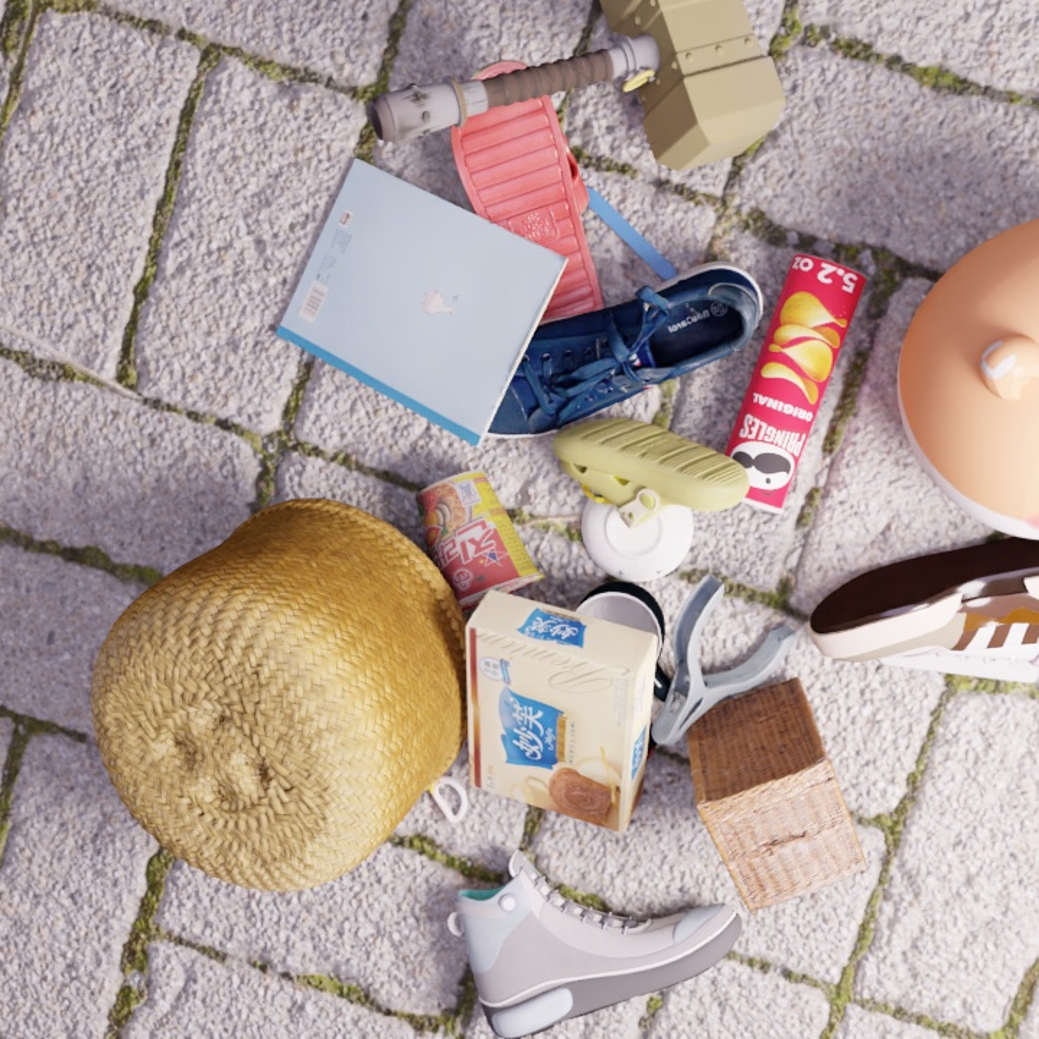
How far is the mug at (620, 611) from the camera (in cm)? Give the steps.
Edge pixels: (581, 601), (668, 696)
Physical span parallel to the image plane ≈ 11.6 cm
Span in the image = √((668 - 581)² + (696 - 601)²) = 129 px
Focal length ≈ 1320 px
Depth = focal length · physical span / span in the image = 1320 · 11.6 / 129 = 118.7 cm
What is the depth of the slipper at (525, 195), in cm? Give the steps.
Edge pixels: (494, 107), (579, 315)
Physical span parallel to the image plane ≈ 20.1 cm
Span in the image = √((579 - 494)² + (315 - 107)²) = 225 px
Depth = focal length · physical span / span in the image = 1320 · 20.1 / 225 = 117.9 cm
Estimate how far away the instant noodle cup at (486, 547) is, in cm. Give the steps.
Edge pixels: (445, 478), (508, 592)
Physical span parallel to the image plane ≈ 11.8 cm
Span in the image = √((508 - 445)² + (592 - 478)²) = 130 px
Depth = focal length · physical span / span in the image = 1320 · 11.8 / 130 = 119.8 cm
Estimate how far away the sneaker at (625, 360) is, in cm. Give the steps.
Edge pixels: (489, 424), (763, 306)
Physical span parallel to the image plane ≈ 25.8 cm
Span in the image = √((763 - 489)² + (424 - 306)²) = 298 px
Depth = focal length · physical span / span in the image = 1320 · 25.8 / 298 = 114.3 cm
